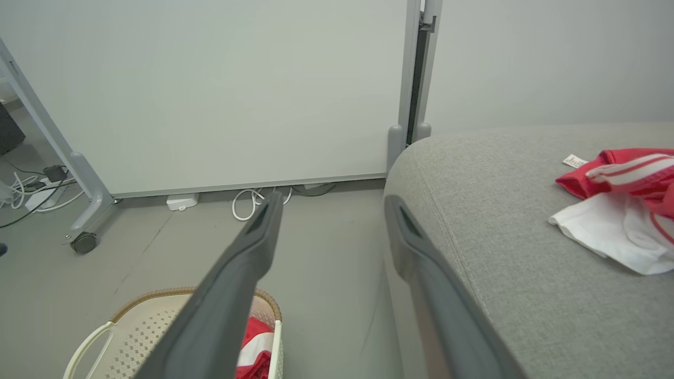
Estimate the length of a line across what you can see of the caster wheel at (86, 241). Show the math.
Actual size ≈ 6.6 cm
Endpoints: (76, 251), (94, 234)
Apparent size = sqrt((94 - 76)^2 + (251 - 234)^2) = 25 px
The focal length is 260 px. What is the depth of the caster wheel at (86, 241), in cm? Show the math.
Depth = focal length * actual size / apparent size = 260 * 6.6 / 25 = 68.6 cm
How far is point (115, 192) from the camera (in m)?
0.823
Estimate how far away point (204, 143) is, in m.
0.730
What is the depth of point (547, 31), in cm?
57.4
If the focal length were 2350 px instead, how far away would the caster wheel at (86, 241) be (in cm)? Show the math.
Depth = focal length * actual size / apparent size = 2350 * 6.6 / 25 = 620.4 cm
